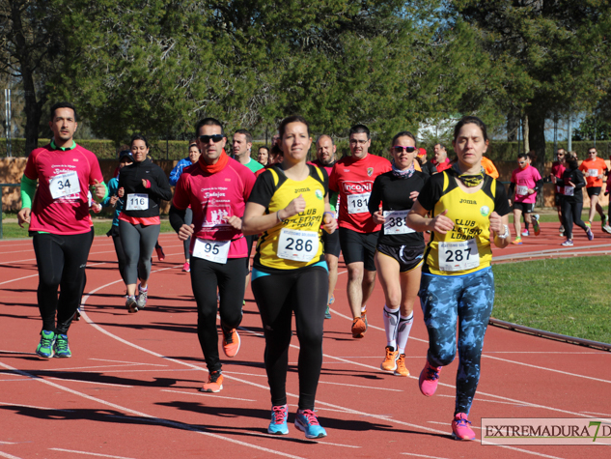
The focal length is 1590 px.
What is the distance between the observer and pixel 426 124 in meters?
59.6

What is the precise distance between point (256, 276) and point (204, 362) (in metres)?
5.18

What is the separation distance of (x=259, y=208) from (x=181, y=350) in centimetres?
659

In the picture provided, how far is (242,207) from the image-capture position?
13319mm

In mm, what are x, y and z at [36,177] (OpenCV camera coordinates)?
(-2594, -502, 15346)

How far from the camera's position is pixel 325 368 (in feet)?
49.3

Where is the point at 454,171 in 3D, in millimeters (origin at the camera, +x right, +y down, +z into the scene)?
(982, -382, 10526)

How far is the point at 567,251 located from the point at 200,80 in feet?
58.3

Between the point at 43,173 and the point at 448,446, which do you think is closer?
the point at 448,446

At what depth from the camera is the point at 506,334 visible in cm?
1866

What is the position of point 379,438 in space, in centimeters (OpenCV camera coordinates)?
(49, 137, 1049)

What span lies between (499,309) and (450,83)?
37.1 m

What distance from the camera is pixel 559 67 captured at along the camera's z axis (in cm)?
6440

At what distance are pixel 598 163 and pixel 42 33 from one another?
1433 inches

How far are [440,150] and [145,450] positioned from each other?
1559 centimetres

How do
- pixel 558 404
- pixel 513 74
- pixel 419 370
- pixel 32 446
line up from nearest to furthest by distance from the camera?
pixel 32 446 → pixel 558 404 → pixel 419 370 → pixel 513 74

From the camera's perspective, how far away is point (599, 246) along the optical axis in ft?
126

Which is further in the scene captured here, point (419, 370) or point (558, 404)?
point (419, 370)

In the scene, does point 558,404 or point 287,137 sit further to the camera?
point 558,404

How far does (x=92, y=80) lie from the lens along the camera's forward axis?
50.4 metres

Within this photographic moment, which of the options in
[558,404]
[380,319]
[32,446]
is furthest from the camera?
[380,319]

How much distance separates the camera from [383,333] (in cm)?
1903

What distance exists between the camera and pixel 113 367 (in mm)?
14973
